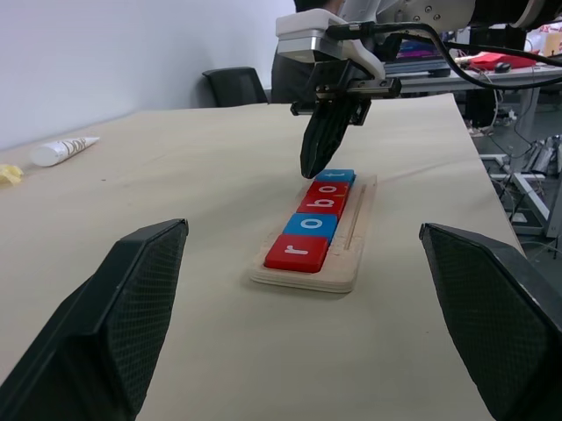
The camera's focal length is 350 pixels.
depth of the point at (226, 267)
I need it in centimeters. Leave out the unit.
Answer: 21.5
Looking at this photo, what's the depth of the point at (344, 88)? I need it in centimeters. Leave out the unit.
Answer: 27.5
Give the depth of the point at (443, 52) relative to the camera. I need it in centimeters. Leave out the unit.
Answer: 27.6
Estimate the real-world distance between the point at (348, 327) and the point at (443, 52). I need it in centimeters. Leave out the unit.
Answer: 23.9
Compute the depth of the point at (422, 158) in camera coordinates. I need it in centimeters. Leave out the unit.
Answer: 36.2
